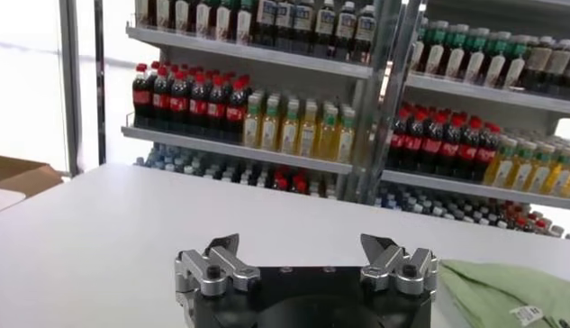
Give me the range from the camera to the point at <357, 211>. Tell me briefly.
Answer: 575mm from the camera.
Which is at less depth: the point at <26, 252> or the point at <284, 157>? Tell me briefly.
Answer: The closer one is the point at <26, 252>.
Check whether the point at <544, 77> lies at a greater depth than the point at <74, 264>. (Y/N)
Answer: Y
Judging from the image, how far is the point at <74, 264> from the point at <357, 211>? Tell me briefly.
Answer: Straight line: 452mm.
